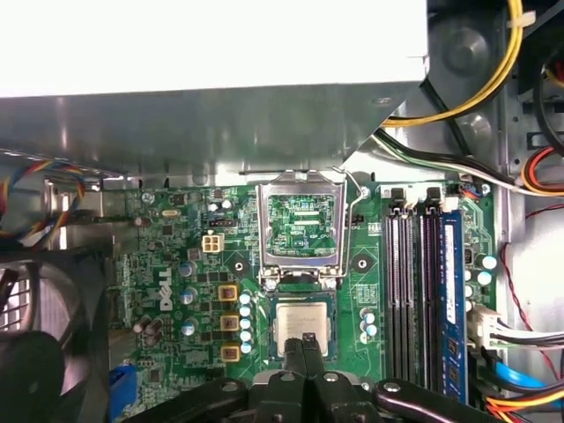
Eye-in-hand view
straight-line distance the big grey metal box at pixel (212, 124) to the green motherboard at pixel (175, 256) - 13.3 cm
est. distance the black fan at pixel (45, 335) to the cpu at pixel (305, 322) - 13.0 cm
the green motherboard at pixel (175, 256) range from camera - 21.5 cm
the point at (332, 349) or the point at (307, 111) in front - the point at (307, 111)
